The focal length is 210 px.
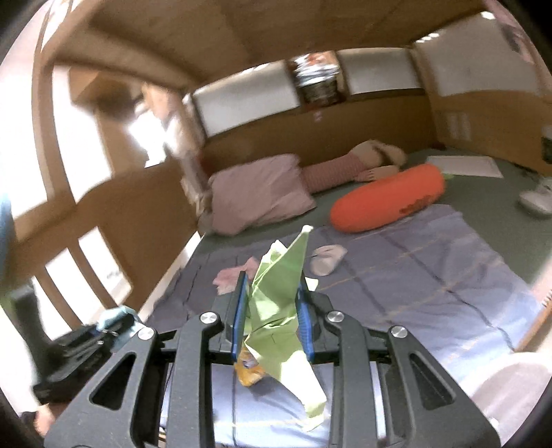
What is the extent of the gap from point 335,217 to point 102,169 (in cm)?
226.8

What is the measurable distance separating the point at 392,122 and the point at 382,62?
0.540 meters

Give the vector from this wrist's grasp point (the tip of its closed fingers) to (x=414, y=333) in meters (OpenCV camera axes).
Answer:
(0.253, 0.160, 0.154)

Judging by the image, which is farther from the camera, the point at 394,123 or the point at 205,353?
the point at 394,123

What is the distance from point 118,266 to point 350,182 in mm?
1175

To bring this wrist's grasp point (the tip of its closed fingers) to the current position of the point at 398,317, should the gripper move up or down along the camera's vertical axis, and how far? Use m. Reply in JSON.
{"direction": "down", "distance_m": 0.144}

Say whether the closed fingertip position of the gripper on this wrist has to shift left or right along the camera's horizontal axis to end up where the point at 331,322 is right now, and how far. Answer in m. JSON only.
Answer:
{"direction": "right", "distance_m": 0.024}

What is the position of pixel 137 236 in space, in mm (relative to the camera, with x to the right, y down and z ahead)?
(-496, 44, 663)

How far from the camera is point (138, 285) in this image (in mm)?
598

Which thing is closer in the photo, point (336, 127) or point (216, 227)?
point (216, 227)

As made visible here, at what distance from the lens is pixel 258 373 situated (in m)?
0.283

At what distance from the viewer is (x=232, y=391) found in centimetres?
29.7

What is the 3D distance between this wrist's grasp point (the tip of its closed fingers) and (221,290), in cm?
48.5

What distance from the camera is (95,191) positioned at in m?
0.485

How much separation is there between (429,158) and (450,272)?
1131 millimetres

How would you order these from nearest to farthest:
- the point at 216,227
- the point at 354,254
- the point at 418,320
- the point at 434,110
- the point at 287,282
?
1. the point at 287,282
2. the point at 418,320
3. the point at 354,254
4. the point at 216,227
5. the point at 434,110

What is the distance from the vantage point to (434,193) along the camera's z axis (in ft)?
1.946

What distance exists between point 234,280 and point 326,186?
774mm

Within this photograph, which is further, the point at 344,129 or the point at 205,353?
the point at 344,129

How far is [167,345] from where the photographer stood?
0.232 ft

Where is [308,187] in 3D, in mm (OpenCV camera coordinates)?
(190, -201, 1125)

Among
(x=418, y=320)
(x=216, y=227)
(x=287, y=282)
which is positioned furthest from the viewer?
(x=216, y=227)

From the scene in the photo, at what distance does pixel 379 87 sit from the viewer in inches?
48.61

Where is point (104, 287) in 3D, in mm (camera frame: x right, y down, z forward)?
(-490, 183, 454)

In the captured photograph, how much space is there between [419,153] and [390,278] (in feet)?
4.485

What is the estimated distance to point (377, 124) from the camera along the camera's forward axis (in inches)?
51.81

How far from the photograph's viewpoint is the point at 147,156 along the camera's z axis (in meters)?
2.371
